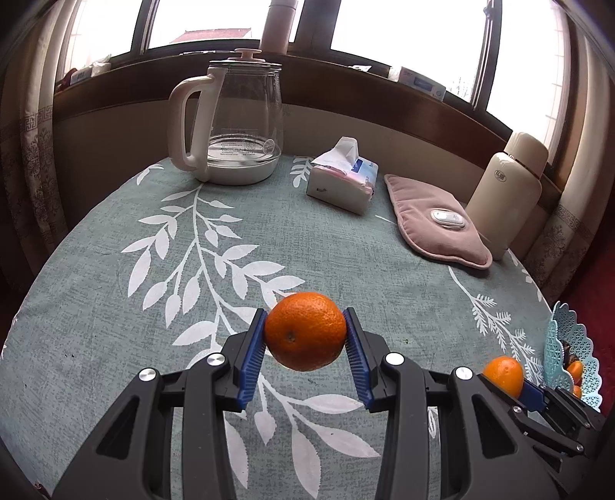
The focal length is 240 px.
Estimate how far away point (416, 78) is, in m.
0.381
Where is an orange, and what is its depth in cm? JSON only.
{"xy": [306, 325], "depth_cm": 9.7}
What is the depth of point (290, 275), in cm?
22.0
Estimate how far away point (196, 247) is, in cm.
21.8
